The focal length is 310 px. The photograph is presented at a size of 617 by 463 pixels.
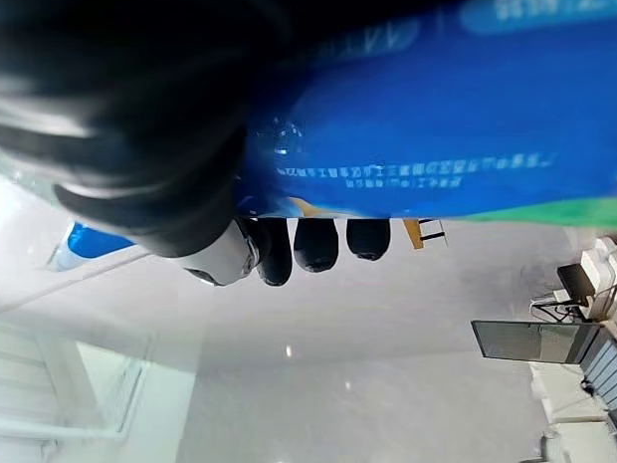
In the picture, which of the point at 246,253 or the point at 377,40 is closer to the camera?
the point at 377,40

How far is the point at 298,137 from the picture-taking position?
86 mm

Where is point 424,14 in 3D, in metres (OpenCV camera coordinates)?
(0.022, -0.042, 0.065)

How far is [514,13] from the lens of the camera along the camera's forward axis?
6.0 centimetres

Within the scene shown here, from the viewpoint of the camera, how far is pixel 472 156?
75mm

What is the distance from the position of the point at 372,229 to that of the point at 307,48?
0.08m

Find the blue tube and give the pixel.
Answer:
[435, 142]

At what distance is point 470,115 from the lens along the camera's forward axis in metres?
0.07

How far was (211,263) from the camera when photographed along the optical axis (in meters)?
0.10

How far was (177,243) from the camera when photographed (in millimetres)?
81

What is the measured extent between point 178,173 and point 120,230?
0.064 ft

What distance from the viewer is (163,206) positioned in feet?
0.23

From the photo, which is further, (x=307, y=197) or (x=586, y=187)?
(x=307, y=197)

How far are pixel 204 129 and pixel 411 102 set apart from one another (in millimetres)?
45

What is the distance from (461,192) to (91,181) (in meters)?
0.08

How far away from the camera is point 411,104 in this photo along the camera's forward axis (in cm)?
7.2

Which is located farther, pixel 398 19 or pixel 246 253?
pixel 246 253

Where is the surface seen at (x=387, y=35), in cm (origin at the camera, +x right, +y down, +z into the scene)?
(1.6, -4.1, 6.9)
